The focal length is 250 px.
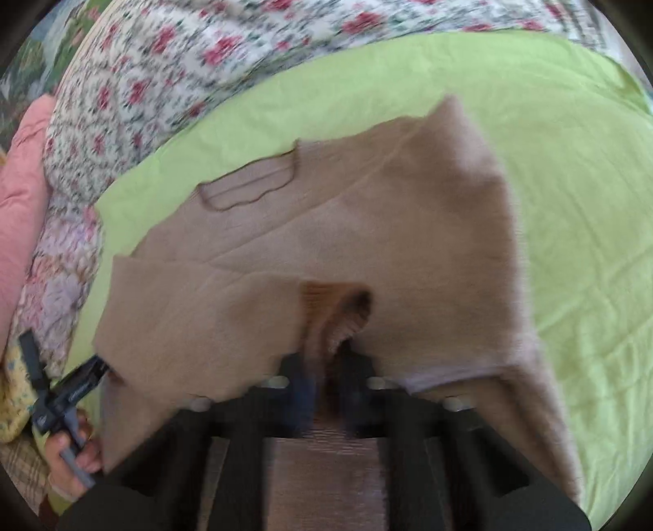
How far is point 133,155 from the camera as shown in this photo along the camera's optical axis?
13.92 inches

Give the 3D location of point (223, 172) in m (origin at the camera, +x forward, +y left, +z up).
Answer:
(0.296, 0.133, 0.126)

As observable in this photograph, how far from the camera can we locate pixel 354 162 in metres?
0.202

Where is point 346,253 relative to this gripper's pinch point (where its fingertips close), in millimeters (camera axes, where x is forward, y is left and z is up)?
(35, -13, 47)

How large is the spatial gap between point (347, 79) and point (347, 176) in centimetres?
15.8

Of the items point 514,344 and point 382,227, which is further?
point 382,227

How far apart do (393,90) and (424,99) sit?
0.040 m

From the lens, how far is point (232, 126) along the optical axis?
0.964 ft

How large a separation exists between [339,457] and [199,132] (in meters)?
0.425

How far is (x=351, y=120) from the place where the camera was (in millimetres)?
240

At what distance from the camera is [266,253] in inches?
7.86

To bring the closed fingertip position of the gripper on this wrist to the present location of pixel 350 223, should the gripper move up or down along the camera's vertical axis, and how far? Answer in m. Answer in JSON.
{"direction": "up", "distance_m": 0.069}

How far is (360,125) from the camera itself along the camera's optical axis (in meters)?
0.234

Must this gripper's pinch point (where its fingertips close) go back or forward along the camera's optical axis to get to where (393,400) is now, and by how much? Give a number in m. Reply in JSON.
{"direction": "back", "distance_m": 0.055}

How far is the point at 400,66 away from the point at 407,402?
1.088 feet

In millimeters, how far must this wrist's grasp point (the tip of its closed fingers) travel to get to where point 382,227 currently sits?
79

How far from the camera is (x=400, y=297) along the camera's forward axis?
0.131 metres

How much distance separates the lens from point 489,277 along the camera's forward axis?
0.103 meters

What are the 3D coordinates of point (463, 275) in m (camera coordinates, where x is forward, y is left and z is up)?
(0.116, -0.072, -0.003)

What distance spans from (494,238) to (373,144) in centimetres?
13.3

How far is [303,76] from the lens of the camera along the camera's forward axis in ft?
0.824

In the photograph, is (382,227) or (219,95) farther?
(219,95)

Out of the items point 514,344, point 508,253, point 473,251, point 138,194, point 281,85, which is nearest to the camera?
point 514,344

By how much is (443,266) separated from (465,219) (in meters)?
0.031

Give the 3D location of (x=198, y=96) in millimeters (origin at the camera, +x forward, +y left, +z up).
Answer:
(266, 182, 250)

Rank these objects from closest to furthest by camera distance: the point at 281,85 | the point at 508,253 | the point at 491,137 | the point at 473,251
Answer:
the point at 508,253 < the point at 473,251 < the point at 491,137 < the point at 281,85
